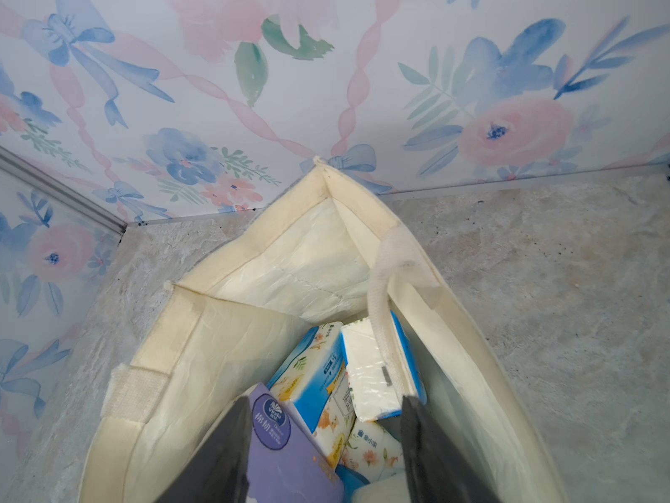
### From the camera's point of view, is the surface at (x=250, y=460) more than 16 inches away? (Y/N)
N

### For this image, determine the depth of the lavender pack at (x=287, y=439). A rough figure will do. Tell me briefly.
Roughly 10 inches from the viewpoint.

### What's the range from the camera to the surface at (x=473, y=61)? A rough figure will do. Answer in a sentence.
It's roughly 14 inches from the lens.

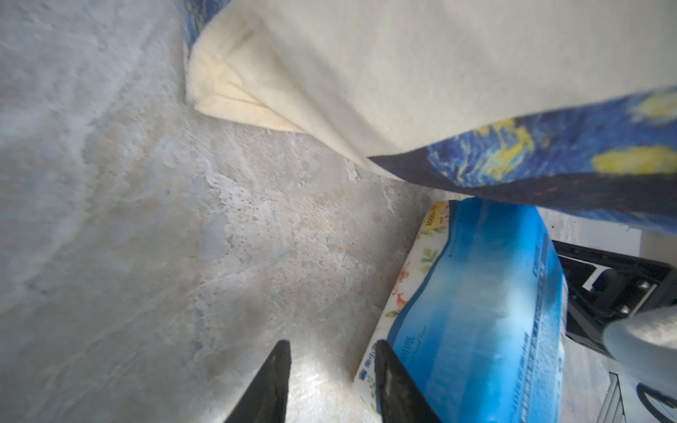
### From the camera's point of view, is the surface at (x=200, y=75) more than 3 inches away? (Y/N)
Y

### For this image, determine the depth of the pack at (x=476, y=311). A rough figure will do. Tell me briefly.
Roughly 4 inches from the viewpoint.

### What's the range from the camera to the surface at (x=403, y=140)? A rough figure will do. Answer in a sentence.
It's roughly 3 inches from the lens.

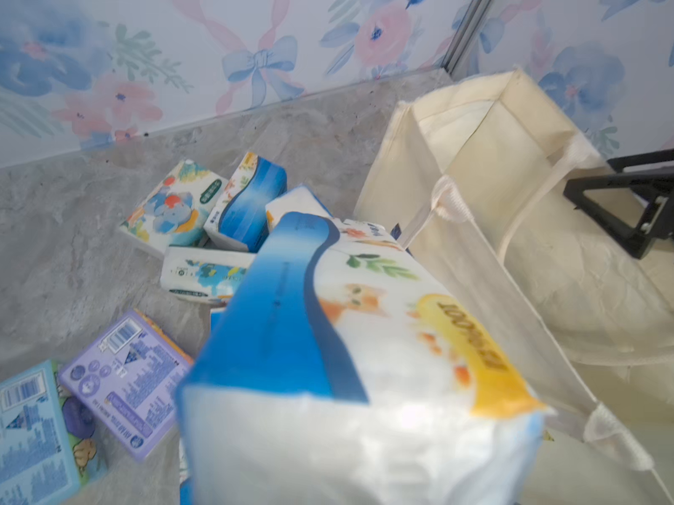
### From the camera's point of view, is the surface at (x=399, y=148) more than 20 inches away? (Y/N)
N

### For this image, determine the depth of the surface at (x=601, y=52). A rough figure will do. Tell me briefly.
Roughly 20 inches from the viewpoint.

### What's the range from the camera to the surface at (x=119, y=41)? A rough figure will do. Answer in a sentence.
It's roughly 16 inches from the lens.

